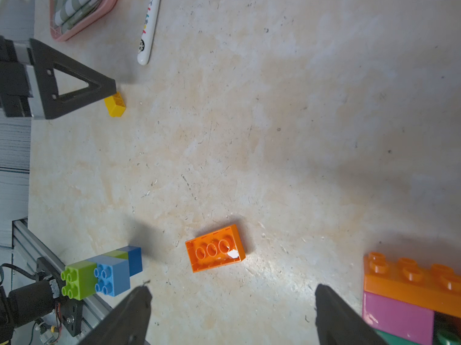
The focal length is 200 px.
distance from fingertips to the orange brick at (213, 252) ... 5 inches.
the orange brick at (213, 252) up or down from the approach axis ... Down.
